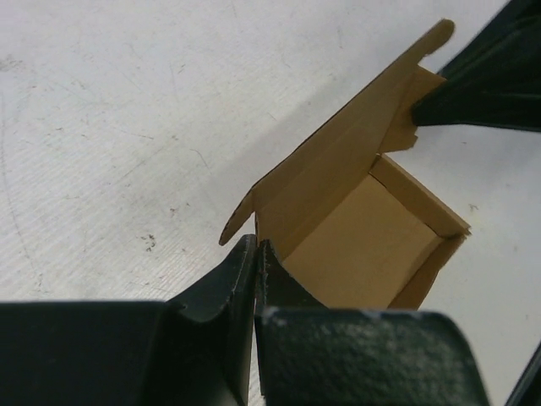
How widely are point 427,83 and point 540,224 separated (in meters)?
0.200

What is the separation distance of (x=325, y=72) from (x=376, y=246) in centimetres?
15.8

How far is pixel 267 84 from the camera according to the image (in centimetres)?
27.8

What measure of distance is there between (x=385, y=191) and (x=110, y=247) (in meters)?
0.207

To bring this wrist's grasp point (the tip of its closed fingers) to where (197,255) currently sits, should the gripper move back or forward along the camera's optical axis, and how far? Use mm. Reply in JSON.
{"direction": "forward", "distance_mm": 81}

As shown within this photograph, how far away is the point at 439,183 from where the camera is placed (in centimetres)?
28.1

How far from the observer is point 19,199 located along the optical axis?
0.720 feet

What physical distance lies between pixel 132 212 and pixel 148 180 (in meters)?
0.026

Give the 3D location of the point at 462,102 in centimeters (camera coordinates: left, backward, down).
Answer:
(-10.6, -18.0, -5.7)

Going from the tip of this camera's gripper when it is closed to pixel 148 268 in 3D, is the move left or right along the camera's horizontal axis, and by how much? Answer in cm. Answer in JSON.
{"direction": "left", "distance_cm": 7.6}

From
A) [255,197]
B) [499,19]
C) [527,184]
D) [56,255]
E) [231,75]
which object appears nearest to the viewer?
[255,197]

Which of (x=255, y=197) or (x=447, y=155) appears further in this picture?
(x=447, y=155)

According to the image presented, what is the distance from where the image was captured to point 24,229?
215 mm

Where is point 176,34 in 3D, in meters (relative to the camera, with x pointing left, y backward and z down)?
(0.077, -0.275, -0.144)

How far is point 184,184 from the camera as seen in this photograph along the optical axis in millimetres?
242

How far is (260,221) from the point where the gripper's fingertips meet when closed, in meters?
0.011

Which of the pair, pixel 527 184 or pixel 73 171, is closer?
pixel 73 171

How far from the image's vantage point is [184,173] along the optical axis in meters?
0.245

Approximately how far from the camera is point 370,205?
25.7cm

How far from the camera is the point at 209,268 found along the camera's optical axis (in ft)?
0.754

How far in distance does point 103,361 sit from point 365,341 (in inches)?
0.96

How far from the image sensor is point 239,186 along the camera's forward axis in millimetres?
249

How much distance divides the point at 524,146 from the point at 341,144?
0.244m

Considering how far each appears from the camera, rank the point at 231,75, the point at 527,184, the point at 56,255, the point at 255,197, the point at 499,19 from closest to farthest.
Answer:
1. the point at 255,197
2. the point at 499,19
3. the point at 56,255
4. the point at 231,75
5. the point at 527,184

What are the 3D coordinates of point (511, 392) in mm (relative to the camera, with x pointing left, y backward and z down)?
(-180, -244, 137)

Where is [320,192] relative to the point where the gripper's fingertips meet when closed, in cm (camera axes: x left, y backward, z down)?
(-3.6, -5.0, -2.6)

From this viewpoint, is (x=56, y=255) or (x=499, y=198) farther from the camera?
(x=499, y=198)
